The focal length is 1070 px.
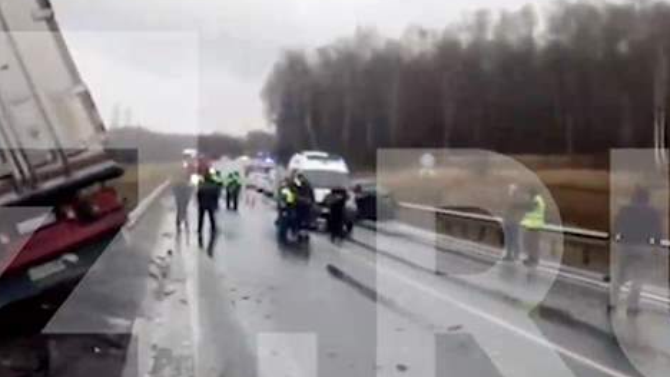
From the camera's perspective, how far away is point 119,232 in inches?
473

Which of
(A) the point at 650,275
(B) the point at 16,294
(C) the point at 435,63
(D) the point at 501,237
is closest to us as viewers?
(B) the point at 16,294

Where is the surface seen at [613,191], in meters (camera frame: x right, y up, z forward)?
(6.35, -0.07, 24.83)

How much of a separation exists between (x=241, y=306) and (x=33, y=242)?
479 centimetres

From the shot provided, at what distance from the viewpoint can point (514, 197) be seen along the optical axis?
859 inches

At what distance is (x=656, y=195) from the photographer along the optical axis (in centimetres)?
2310

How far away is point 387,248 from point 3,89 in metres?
15.8

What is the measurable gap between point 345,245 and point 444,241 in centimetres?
309

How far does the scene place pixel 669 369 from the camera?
10155 mm

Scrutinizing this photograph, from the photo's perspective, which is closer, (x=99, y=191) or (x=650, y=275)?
(x=99, y=191)

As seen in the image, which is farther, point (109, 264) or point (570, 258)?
point (570, 258)

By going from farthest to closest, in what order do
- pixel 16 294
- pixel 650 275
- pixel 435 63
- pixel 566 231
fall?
1. pixel 435 63
2. pixel 566 231
3. pixel 650 275
4. pixel 16 294

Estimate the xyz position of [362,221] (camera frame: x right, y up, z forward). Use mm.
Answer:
(890, -1066, 34589)

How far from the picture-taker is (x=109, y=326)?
12214 mm

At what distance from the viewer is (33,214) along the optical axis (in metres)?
10.1

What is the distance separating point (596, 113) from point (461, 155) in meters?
7.40

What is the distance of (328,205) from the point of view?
1120 inches

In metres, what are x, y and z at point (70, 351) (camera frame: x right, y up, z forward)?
(-2.62, -1.62, 10.50)

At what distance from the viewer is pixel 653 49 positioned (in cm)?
4591

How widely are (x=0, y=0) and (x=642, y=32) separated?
1629 inches

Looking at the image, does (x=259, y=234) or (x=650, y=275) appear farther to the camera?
(x=259, y=234)

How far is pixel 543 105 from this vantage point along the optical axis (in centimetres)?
5015

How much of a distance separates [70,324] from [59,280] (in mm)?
1519
